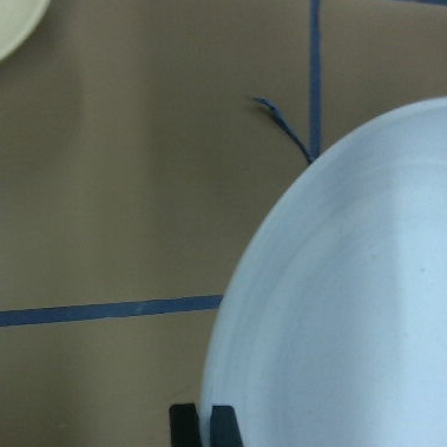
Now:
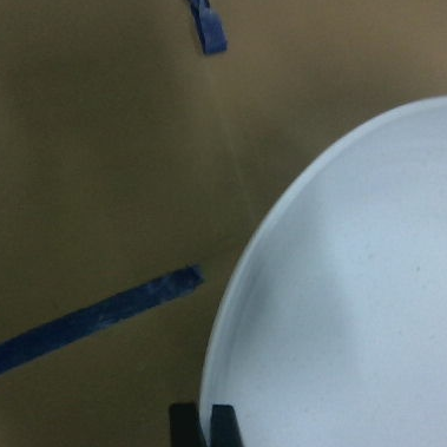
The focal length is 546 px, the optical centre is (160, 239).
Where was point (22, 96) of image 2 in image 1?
[155, 178]
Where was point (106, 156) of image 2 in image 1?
[187, 217]
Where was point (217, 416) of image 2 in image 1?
on the gripper
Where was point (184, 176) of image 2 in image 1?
[225, 238]
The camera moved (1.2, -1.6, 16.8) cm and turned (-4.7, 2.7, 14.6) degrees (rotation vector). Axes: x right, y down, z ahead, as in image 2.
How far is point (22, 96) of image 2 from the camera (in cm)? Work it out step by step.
Same point in image 1: (155, 178)
Lens distortion: small
Without the rotation = (155, 178) rotated by (4.7, -2.7, -14.6) degrees = (108, 139)
Disparity in x = 108 - 22 = 86 px
Pixels from centre = 108 - 160 = -52 px
Depth = (focal length × move right - pixels from centre × move ahead) / disparity = (546 × 1.2 - (-52) × 16.8) / 86 = (655.2 - (-873.6)) / 86 = 1528.8 / 86 = 17.8 cm
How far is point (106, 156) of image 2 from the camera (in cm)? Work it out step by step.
Same point in image 1: (187, 217)
Lens distortion: small
Without the rotation = (187, 217) rotated by (4.7, -2.7, -14.6) degrees = (149, 170)
Disparity in x = 149 - 106 = 43 px
Pixels from centre = 149 - 160 = -11 px
Depth = (focal length × move right - pixels from centre × move ahead) / disparity = (546 × 1.2 - (-11) × 16.8) / 43 = (655.2 - (-184.8)) / 43 = 840 / 43 = 19.5 cm
